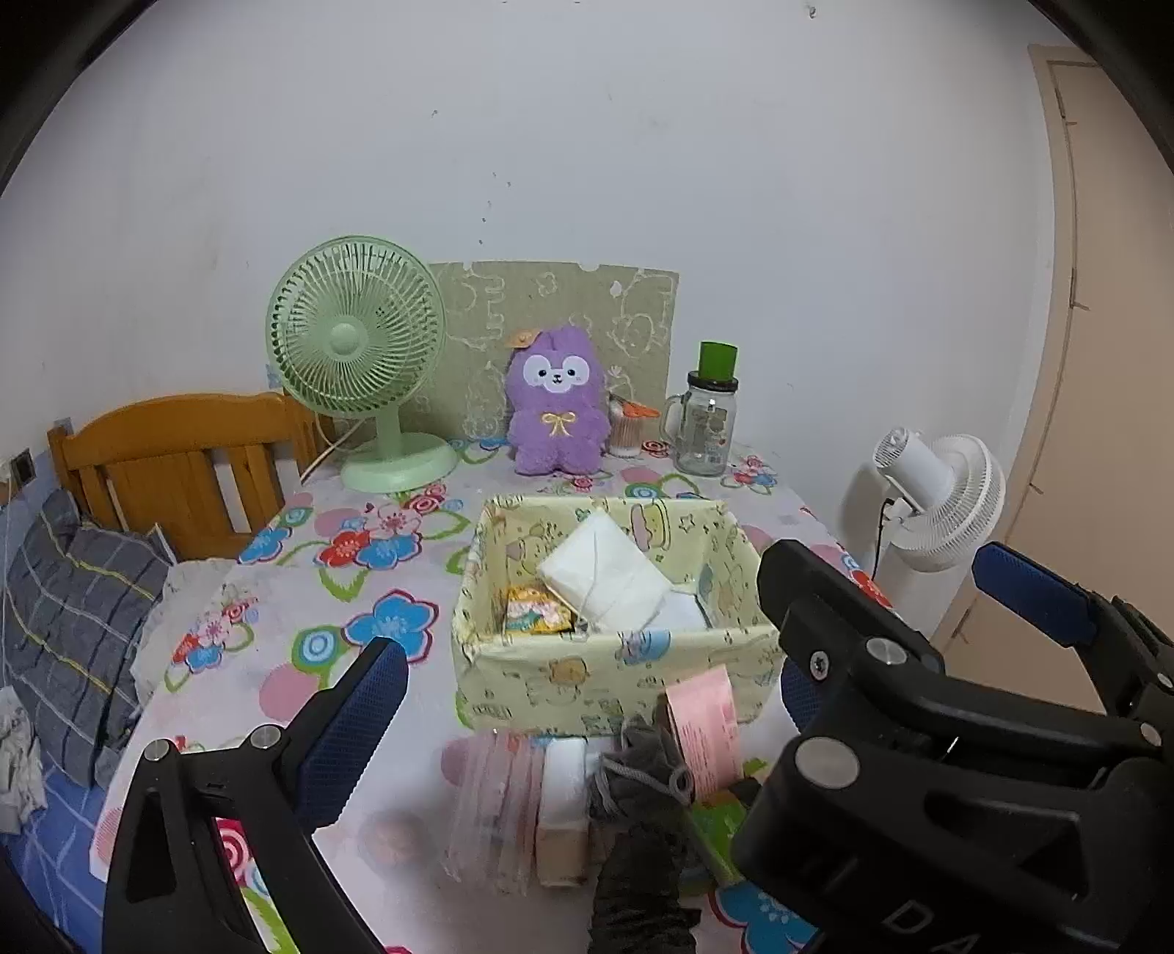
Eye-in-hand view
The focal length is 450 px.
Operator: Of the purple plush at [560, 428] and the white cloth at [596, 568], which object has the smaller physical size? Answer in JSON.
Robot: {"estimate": "white cloth"}
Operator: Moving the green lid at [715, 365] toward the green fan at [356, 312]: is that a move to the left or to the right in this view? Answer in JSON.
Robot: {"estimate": "left"}
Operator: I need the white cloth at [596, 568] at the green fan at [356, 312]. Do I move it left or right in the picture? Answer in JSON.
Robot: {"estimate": "left"}
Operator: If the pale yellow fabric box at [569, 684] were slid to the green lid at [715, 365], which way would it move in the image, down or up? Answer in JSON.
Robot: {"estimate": "up"}
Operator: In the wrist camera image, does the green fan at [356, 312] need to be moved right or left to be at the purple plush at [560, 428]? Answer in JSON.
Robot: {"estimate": "right"}
